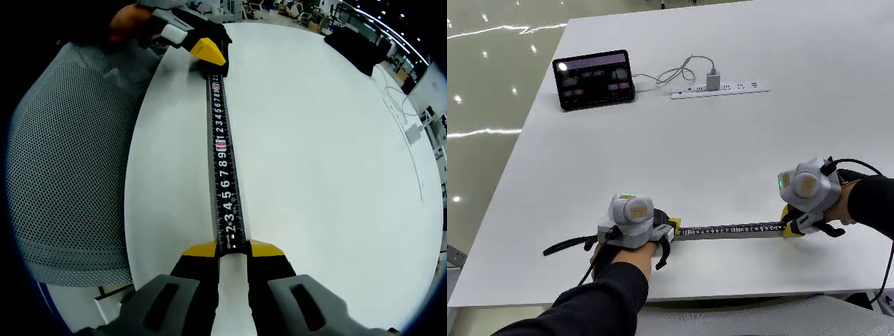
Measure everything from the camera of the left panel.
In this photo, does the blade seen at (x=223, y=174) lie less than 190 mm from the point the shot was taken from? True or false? True
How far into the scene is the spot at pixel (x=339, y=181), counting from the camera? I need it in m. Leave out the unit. 0.139
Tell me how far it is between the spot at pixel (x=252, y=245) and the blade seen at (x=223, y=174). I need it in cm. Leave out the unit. 6.6
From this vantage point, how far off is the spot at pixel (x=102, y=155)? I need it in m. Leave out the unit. 0.142
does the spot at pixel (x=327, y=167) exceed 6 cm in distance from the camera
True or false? True
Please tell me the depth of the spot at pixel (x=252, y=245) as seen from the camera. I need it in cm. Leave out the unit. 9.6
